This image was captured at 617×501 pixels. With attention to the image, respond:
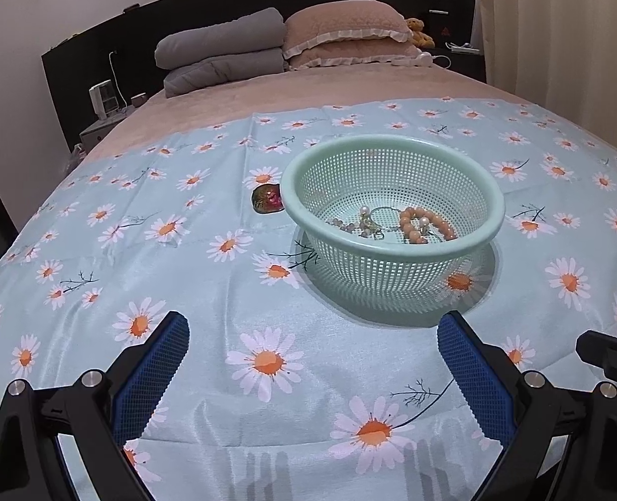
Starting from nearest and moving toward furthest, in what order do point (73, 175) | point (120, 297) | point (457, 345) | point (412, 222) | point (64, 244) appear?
point (457, 345), point (120, 297), point (412, 222), point (64, 244), point (73, 175)

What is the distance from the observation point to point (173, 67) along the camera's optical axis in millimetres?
1193

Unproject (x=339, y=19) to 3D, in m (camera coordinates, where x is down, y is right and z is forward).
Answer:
(-1.102, 0.147, 1.180)

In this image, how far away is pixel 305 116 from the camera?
0.645 metres

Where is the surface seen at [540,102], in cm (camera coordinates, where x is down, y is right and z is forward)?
(-71.9, 117.1, 109.5)

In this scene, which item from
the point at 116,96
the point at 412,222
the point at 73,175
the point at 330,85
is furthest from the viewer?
the point at 116,96

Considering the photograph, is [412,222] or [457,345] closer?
[457,345]

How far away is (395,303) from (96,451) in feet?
0.798

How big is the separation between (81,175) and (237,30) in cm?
99.2

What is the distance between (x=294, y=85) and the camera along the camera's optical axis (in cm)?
97.4

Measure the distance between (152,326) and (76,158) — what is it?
1.937 metres

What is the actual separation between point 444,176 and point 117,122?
1.629m

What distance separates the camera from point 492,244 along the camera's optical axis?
0.956 feet

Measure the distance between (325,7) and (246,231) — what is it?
148.4 centimetres

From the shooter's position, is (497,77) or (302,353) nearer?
(302,353)

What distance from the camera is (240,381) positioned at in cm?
22.0

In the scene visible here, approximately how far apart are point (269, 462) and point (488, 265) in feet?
0.854

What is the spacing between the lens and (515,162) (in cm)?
41.0

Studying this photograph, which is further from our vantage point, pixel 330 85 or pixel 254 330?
pixel 330 85

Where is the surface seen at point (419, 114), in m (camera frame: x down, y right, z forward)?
(-0.296, 0.246, 0.604)

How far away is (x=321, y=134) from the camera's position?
0.547 m

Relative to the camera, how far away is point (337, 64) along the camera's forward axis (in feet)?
4.244

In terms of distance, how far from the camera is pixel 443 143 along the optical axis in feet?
1.568
